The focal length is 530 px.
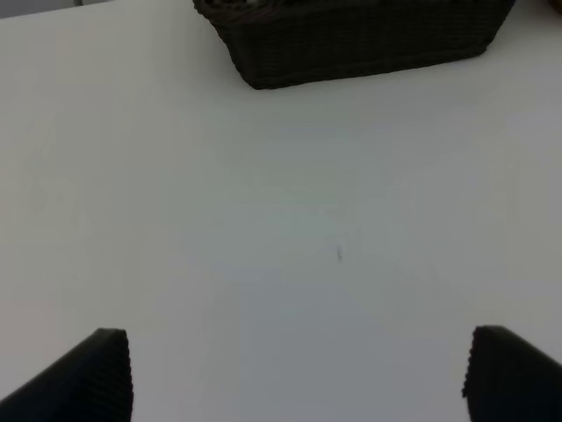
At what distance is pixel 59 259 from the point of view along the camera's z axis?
0.422 meters

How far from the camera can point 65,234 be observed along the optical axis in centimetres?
43.5

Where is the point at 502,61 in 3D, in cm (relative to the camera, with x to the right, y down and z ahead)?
(21.3, -14.1, 51.5)

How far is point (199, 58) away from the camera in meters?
0.548

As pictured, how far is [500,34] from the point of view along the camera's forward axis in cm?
53.8

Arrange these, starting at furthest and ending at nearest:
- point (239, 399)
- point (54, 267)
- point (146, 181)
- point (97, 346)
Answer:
point (146, 181) > point (54, 267) > point (239, 399) > point (97, 346)

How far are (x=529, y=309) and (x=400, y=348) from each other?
9.5cm

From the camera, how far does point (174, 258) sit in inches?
16.35

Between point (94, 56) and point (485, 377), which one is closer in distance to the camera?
point (485, 377)

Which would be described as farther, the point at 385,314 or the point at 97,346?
the point at 385,314

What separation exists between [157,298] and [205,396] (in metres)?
0.083

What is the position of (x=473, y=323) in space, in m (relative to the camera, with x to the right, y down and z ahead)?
(0.134, 0.079, 0.371)

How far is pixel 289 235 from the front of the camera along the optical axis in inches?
16.57

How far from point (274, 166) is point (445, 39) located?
7.58 inches

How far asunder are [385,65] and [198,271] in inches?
10.25

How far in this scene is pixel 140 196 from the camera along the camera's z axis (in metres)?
0.452

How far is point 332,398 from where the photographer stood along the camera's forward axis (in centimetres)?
34.9

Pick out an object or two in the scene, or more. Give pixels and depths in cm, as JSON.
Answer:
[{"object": "dark basket", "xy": [352, 44], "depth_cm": 47.1}]
